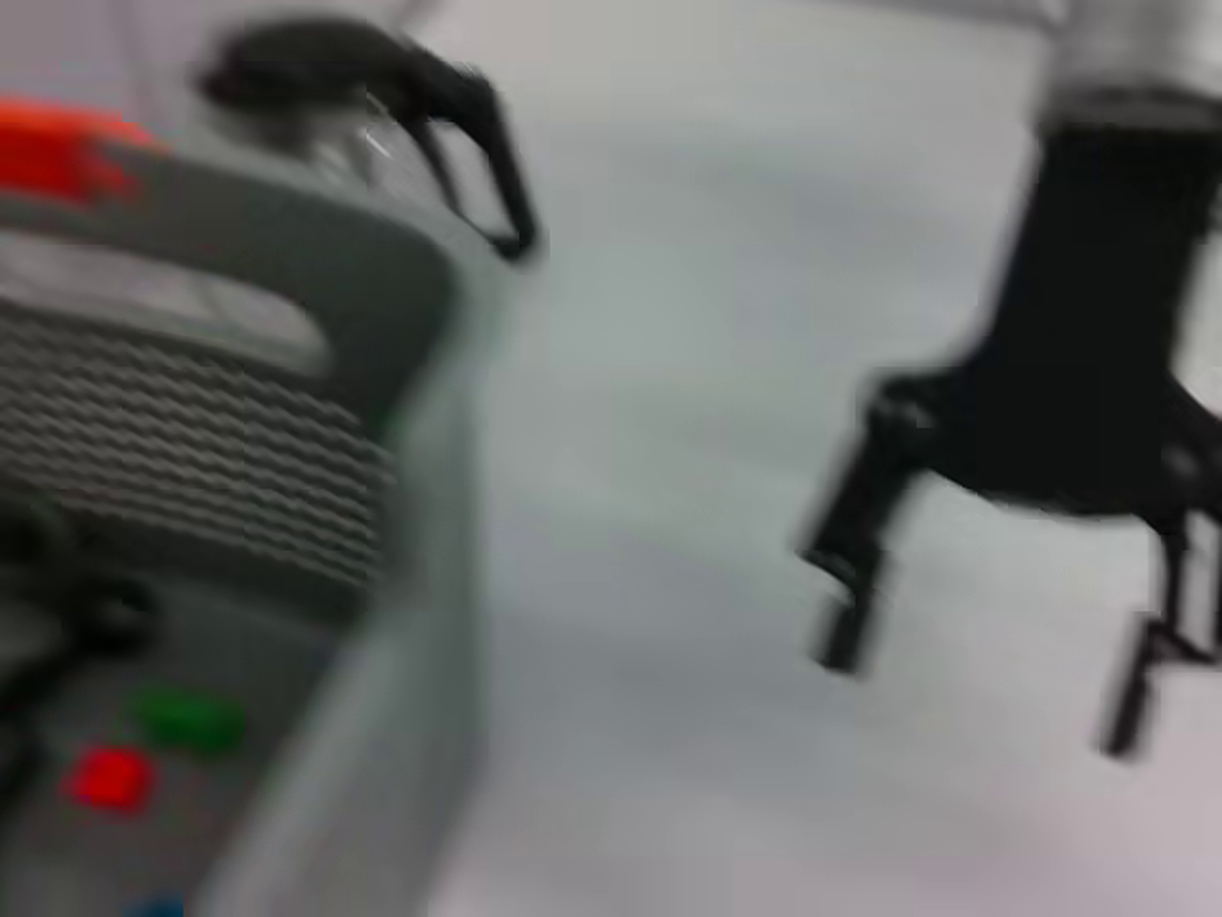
width of the red block in scene - 0.026 m
depth at the red block - 0.383 m
